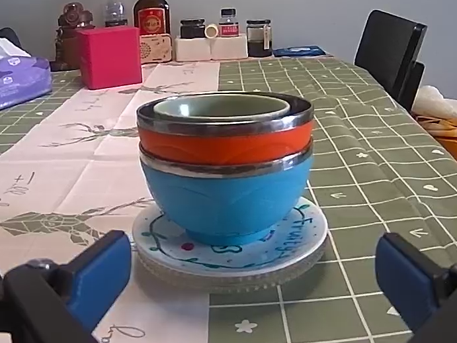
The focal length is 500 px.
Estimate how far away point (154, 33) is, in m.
1.301
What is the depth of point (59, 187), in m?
0.519
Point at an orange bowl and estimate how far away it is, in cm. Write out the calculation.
Pixel: (268, 146)
Endpoints: (142, 148), (309, 141)
Size in the image = sqrt((309 - 142)^2 + (148 - 141)^2) = 167 px
Real size: about 11.4 cm
Depth = focal length * real size / size in the image = 500 * 11.4 / 167 = 34.1 cm
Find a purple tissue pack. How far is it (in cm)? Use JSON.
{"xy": [14, 80], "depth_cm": 88.4}
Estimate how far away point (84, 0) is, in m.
1.328
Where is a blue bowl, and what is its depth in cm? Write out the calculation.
Pixel: (223, 206)
Endpoints: (155, 199), (301, 193)
Size in the image = sqrt((301 - 155)^2 + (199 - 193)^2) = 146 px
Real size: about 10.4 cm
Depth = focal length * real size / size in the image = 500 * 10.4 / 146 = 35.6 cm
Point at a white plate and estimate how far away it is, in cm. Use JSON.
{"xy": [264, 262], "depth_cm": 32.5}
